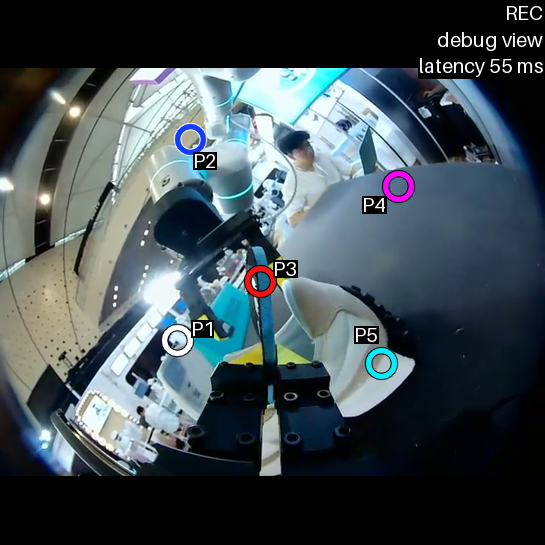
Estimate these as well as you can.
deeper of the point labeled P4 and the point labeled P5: point labeled P4
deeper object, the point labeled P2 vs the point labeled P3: point labeled P2
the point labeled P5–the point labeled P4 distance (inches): 13.2
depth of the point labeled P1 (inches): 195.7
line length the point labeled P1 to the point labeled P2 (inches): 255.0
